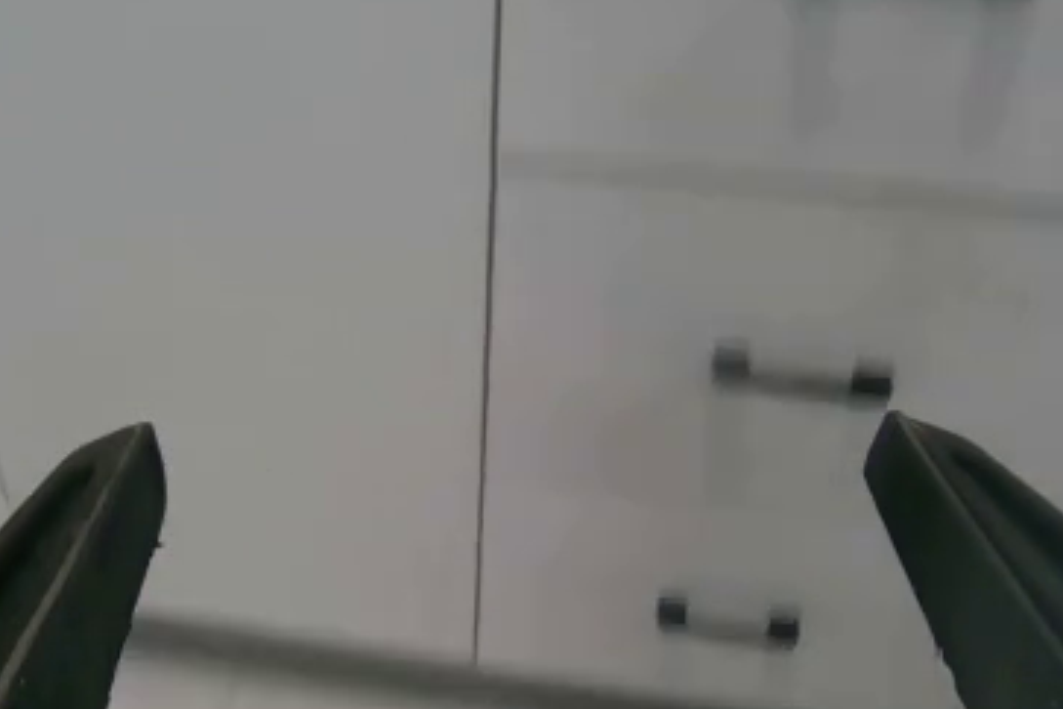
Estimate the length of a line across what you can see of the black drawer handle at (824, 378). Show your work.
Physical size: about 10.2 cm
Opposite edges: (711, 364), (891, 387)
Apparent size = sqrt((891 - 711)^2 + (387 - 364)^2) = 181 px
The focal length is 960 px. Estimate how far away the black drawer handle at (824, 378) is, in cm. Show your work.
Depth = focal length * physical size / apparent size = 960 * 10.2 / 181 = 54.1 cm
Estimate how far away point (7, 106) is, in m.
0.529
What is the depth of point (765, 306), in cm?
52.7
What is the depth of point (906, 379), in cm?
54.4
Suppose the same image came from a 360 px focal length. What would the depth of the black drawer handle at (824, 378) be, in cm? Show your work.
Depth = focal length * physical size / apparent size = 360 * 10.2 / 181 = 20.3 cm
